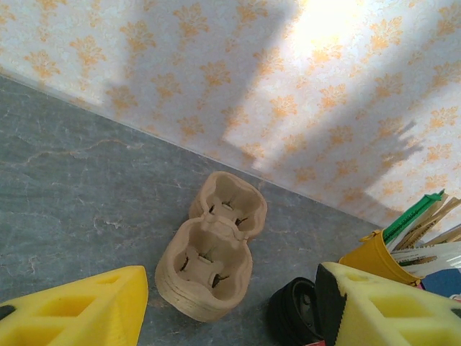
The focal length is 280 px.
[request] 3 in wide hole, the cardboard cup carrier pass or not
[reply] no
